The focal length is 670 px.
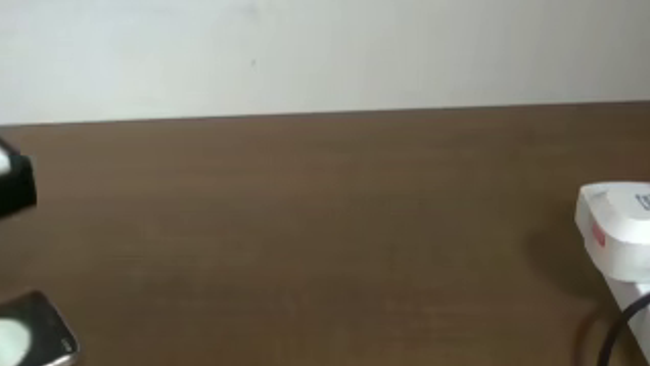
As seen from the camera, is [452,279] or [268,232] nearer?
[452,279]

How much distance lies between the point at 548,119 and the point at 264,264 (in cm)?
30.5

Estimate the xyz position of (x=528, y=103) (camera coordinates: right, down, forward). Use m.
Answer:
(0.179, -0.071, 0.620)

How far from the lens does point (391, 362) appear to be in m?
0.340

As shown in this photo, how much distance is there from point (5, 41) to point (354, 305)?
429 millimetres

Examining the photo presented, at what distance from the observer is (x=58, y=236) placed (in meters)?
0.453

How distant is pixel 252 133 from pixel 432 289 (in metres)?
0.259

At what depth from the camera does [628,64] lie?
0.601m

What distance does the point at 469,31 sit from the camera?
588 mm

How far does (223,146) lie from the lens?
57.3cm

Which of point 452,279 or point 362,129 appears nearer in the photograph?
point 452,279

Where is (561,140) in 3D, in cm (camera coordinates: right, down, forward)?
(18.6, -3.4, 55.6)

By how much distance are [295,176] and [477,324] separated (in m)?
0.202

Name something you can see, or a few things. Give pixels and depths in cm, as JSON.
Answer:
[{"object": "phone", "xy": [15, 344], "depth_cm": 34.6}]

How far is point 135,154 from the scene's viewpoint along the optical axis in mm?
563

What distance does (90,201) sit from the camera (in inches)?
19.43

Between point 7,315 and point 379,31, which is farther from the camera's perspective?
point 379,31

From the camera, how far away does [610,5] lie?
577mm
